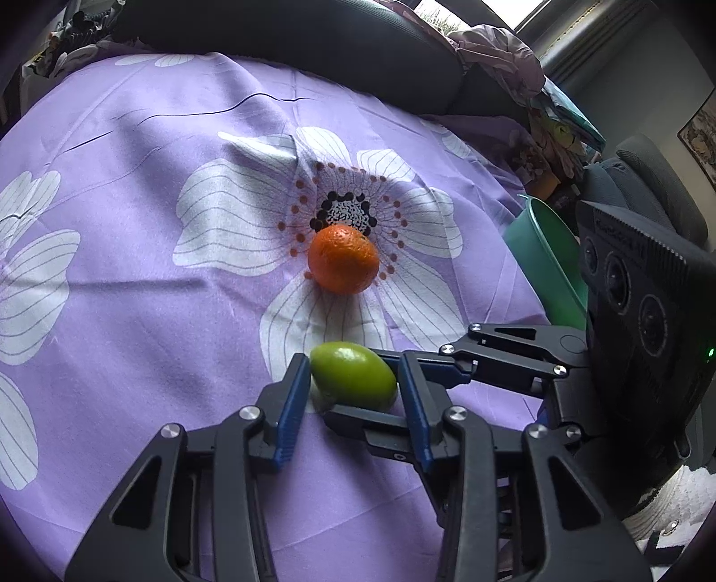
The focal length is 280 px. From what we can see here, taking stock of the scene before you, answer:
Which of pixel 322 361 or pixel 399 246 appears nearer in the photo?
pixel 322 361

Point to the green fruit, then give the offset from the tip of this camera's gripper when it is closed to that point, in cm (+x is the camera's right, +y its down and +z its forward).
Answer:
(354, 375), offset (-0.2, 0.0, -2.0)

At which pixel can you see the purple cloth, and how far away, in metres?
(134,314), 0.088 metres

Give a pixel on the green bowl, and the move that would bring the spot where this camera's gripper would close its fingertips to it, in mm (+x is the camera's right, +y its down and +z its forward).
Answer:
[551, 264], offset (188, -62, 89)

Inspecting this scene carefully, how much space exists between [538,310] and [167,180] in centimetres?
31.5

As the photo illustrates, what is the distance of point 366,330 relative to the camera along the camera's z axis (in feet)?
0.545

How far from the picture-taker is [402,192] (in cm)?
21.6

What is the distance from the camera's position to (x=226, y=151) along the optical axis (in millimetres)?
144

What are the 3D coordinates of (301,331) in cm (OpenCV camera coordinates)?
(-3.0, 2.0, 14.1)

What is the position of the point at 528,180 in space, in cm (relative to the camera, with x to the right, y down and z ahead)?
(44.2, -29.3, 57.1)

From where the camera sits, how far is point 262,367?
108mm

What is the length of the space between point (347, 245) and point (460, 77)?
2.042 ft

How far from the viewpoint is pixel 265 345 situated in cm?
11.7

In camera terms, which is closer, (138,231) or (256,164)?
(138,231)

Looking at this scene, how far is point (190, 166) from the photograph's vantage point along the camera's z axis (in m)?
0.129

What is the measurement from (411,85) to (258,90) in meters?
0.386

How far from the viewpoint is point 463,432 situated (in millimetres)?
68

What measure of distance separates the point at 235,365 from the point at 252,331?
0.066ft

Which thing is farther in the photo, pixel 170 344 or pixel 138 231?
pixel 138 231

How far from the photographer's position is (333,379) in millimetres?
111
